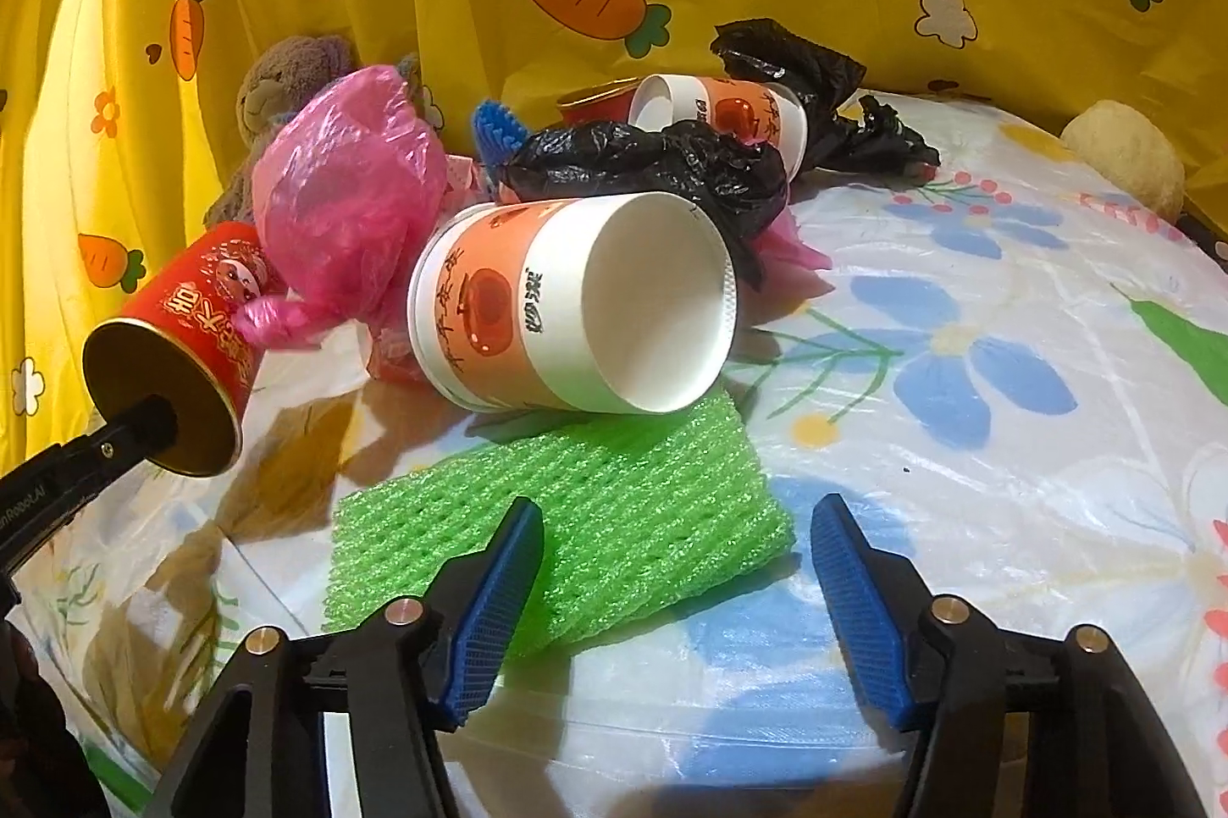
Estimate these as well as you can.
Which way across the photo must the pink plastic bag seen at (345, 211) be dragged so that it reaches the black plastic bag seen at (736, 180)? Answer right or left. -> right
The pink plastic bag seen at (345, 211) is fixed in place; which horizontal direction should the orange-and-white paper cup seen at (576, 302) be shifted to reach it? -> left
Is the orange-and-white paper cup over 2 centimetres across? -> yes
To be at the orange-and-white paper cup, must the black plastic bag seen at (736, 180) go farther from the camera or closer to it? -> closer
